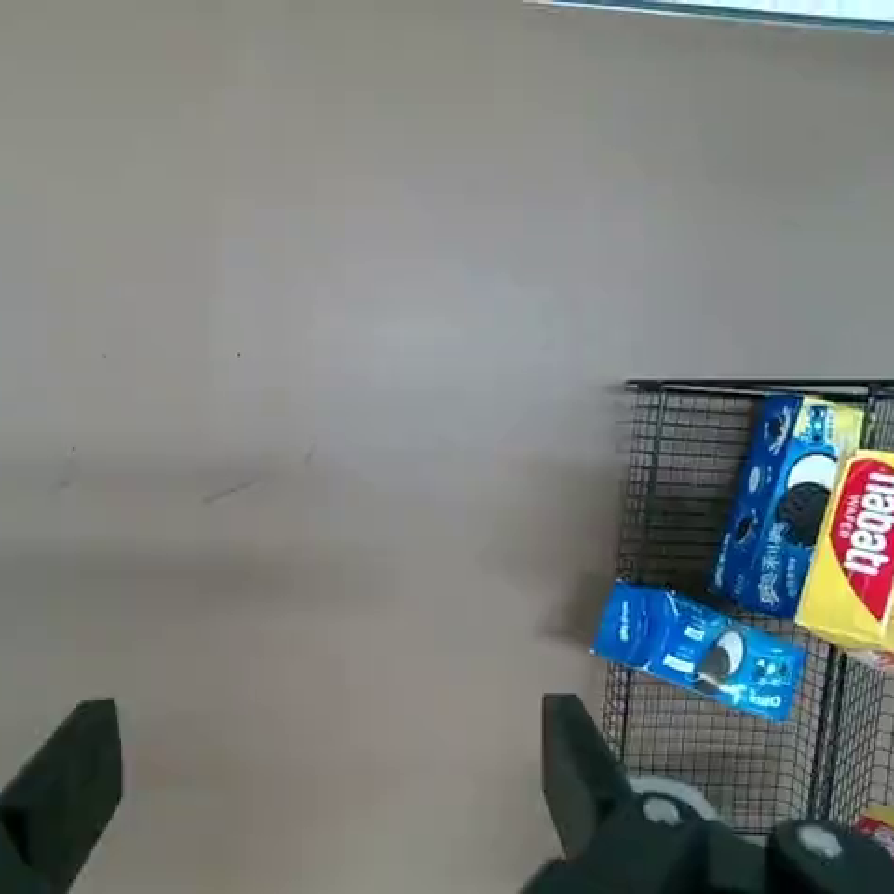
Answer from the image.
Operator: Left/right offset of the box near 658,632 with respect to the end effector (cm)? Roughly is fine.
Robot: right: 20 centimeters
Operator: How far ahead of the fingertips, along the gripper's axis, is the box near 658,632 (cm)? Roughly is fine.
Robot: around 33 centimeters
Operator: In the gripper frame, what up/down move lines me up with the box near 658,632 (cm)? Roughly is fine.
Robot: down: 11 centimeters
